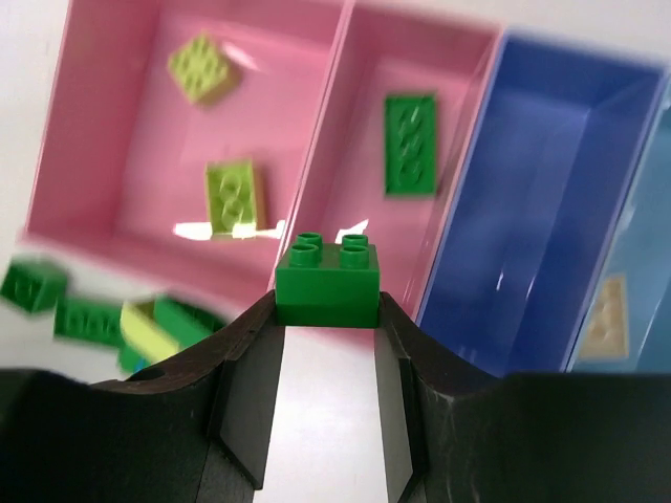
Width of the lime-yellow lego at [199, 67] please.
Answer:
0.036 m.
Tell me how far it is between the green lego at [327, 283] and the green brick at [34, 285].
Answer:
0.270 m.
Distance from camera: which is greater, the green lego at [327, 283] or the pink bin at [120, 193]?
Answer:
The pink bin.
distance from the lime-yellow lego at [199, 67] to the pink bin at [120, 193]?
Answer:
0.108 m.
